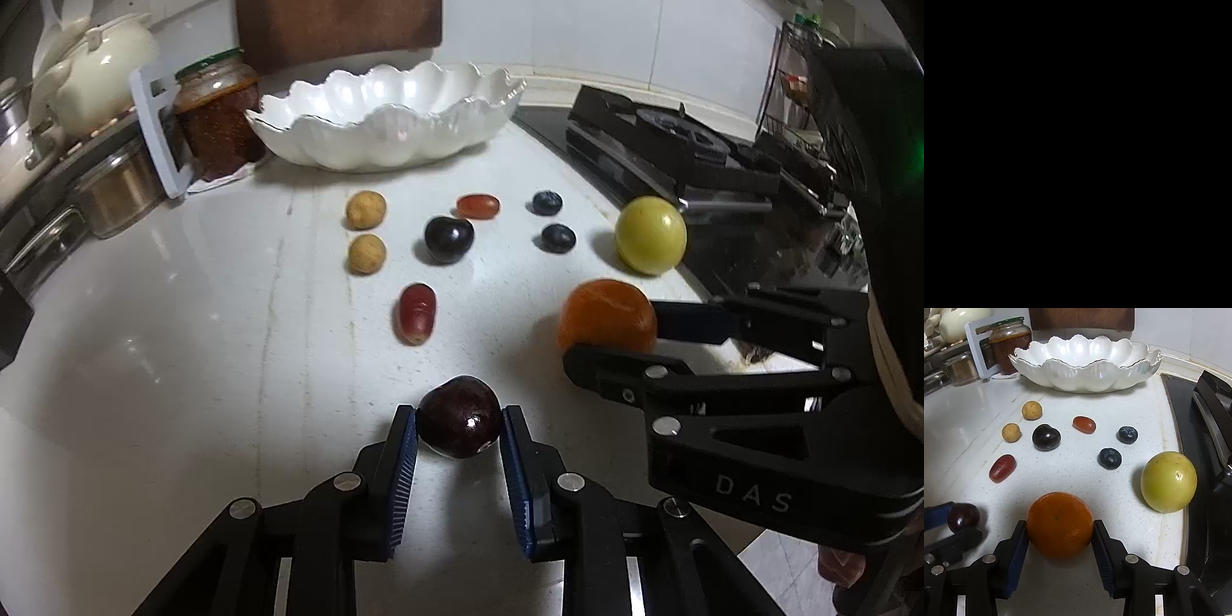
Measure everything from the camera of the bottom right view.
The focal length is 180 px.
What's the camera's distance to the sauce jar at (1010,344), in centimeters? 30.8 cm.
Do you think the orange at (1059,523) or the white scalloped bowl at (1083,361) is closer to the camera? The orange.
I'm curious how wide the dark cherry at (1046,437) is. In centimeters, please. 3.0 cm.
